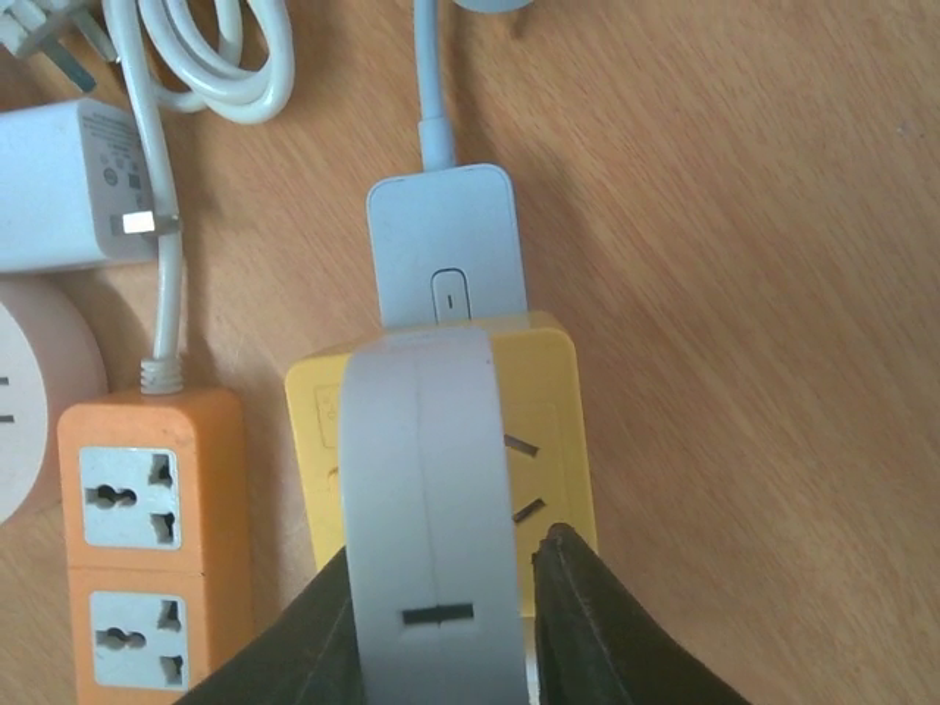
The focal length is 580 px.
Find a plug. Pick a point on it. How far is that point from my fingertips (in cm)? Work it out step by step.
Where the fingertips would meet: pixel (469, 552), depth ≈ 9.5 cm
Plug: pixel (50, 359), depth ≈ 19.0 cm
Forward = object depth - fingertip depth = 19.0 - 9.5 = 9.5 cm
Right of the fingertips ≈ -13.9 cm
Down from the fingertips ≈ -3.0 cm
Total distance = sqrt(forward^2 + right^2 + down^2) = sqrt(9.5^2 + (-13.9)^2 + (-3.0)^2) = 17.1 cm
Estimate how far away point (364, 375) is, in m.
0.063
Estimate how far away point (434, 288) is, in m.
0.170
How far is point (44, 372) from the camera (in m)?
0.187
